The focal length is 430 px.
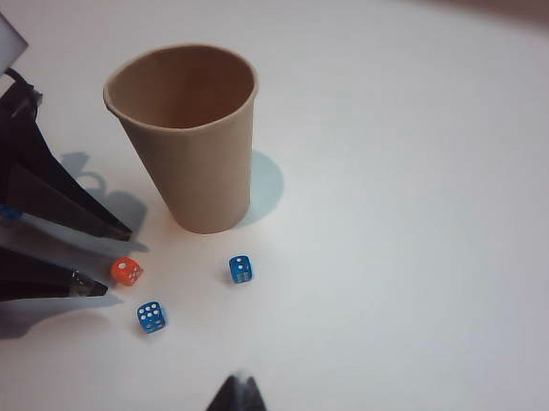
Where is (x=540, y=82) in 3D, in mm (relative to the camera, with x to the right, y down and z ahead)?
(222, -103, 359)

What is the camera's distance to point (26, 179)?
0.227 m

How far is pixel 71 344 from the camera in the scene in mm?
232

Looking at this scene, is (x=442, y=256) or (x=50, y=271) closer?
(x=50, y=271)

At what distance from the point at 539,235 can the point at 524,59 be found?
0.198m

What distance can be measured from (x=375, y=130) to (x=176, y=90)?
15.4 centimetres

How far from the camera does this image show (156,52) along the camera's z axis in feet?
0.785

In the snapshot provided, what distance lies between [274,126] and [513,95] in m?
0.195

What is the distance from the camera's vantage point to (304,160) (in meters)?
0.313

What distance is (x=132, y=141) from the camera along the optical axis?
220 millimetres

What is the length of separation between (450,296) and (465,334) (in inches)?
0.89

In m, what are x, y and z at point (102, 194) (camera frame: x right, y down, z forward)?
(-0.119, -0.008, 0.300)

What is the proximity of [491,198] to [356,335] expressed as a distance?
0.445 ft

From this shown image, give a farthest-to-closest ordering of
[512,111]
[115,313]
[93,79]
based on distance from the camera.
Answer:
[93,79] > [512,111] > [115,313]

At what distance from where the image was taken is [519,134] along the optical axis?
32.0 centimetres

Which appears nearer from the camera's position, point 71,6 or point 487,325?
point 487,325

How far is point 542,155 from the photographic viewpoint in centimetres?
30.5

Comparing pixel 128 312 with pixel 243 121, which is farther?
pixel 128 312

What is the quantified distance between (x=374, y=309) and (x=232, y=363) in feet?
0.268

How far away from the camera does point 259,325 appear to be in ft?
0.765

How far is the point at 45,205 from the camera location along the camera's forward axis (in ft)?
0.787

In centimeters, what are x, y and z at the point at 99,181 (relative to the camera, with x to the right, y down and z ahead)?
(-12.4, -1.7, 30.8)

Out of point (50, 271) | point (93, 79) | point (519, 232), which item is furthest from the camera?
point (93, 79)
